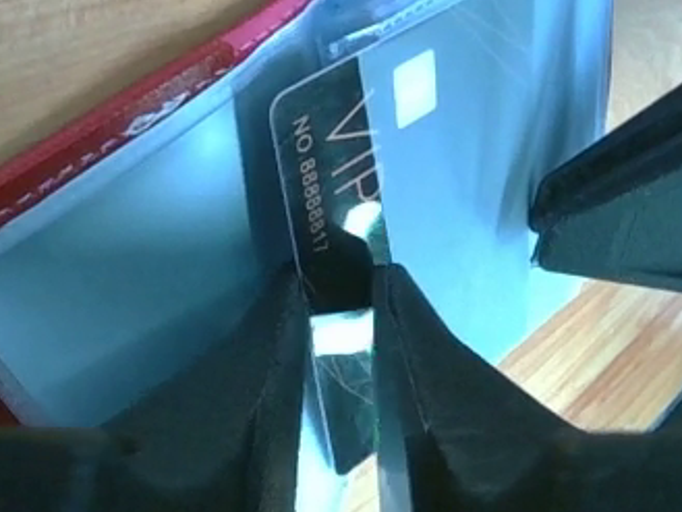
- Give me the depth of the surface at (173, 212). Give it in cm.
- Its depth is about 12.0 cm.
- How far away from the viewer does the surface at (542, 274) sit, in cm?
- Close to 19.2 cm.
- Please report the distance between the lens and the surface at (276, 316). Give it in cm.
- Roughly 11.7 cm.
